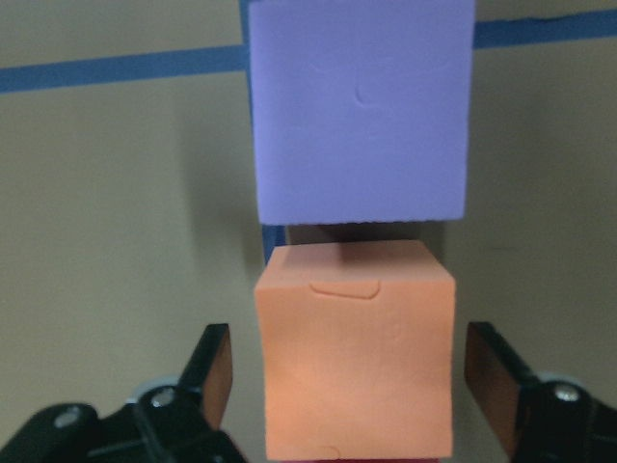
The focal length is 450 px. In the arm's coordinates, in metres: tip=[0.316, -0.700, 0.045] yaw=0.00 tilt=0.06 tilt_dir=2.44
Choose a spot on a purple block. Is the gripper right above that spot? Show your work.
Purple block: pixel (361, 81)
Where the gripper would land: (348, 339)
Error right in the image ≈ 0.003 m
Error up in the image ≈ 0.083 m
Image right, in the arm's axes = (cos(yaw), sin(yaw)) = (cos(0.00), sin(0.00)) = (1.000, 0.000)
Image up, in the arm's axes = (-sin(yaw), cos(yaw)) = (0.000, 1.000)
Move = error right × image right + error up × image up = 0.003 × (1.000, 0.000) + 0.083 × (0.000, 1.000) = (0.003, 0.083) m
Target = tip + move = (0.316, -0.700) + (0.003, 0.083) = (0.319, -0.617) m
Length of the move = √(0.003² + 0.083²) = 0.083 m
Lined up (within 0.02 m)? 0.083 ≥ 0.02, so no
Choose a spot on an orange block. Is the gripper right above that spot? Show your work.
Orange block: pixel (357, 315)
Where the gripper would land: (348, 339)
Error right in the image ≈ 0.002 m
Error up in the image ≈ 0.015 m
Image right, in the arm's axes = (cos(yaw), sin(yaw)) = (cos(0.00), sin(0.00)) = (1.000, 0.000)
Image up, in the arm's axes = (-sin(yaw), cos(yaw)) = (0.000, 1.000)
Move = error right × image right + error up × image up = 0.002 × (1.000, 0.000) + 0.015 × (0.000, 1.000) = (0.002, 0.015) m
Target = tip + move = (0.316, -0.700) + (0.002, 0.015) = (0.318, -0.685) m
Length of the move = √(0.002² + 0.015²) = 0.015 m
Lined up (within 0.02 m)? 0.015 < 0.02, so yes
